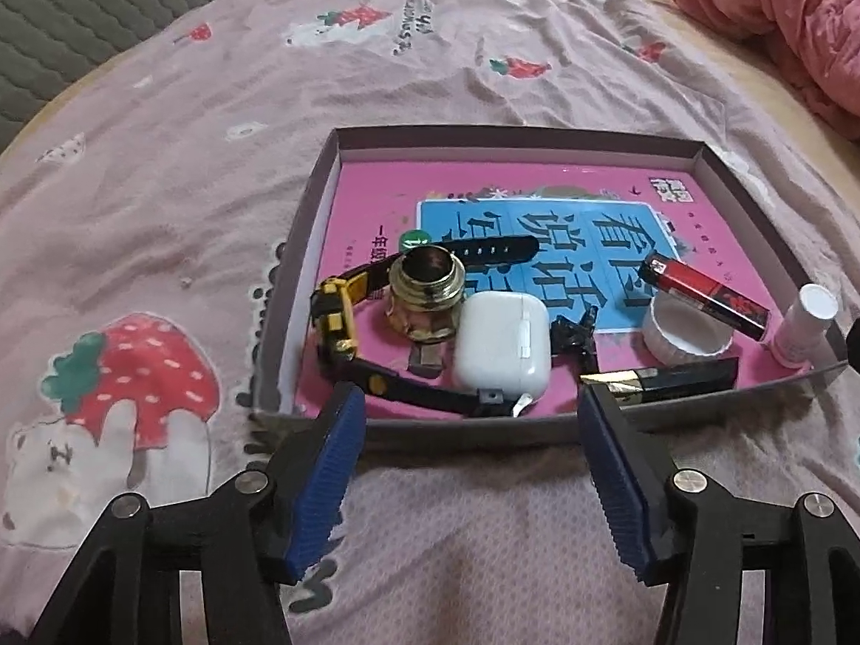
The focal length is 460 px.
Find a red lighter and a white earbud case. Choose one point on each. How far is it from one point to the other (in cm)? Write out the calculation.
Red lighter: at (704, 289), depth: about 22.2 cm
White earbud case: at (501, 340), depth: about 20.2 cm
Offset across the image: about 11.2 cm
Depth offset = 22.2 - 20.2 = 2.0 cm
Straight-line distance = sqrt(offset across the image^2 + depth offset^2) = sqrt(11.2^2 + 2.0^2) = 11.4 cm
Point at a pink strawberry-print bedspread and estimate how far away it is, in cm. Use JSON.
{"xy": [136, 181], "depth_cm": 28.7}
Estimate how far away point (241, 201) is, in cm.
28.3
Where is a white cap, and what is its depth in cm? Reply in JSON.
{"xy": [686, 333], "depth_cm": 22.0}
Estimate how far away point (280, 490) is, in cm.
7.0
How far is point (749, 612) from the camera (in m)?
0.134
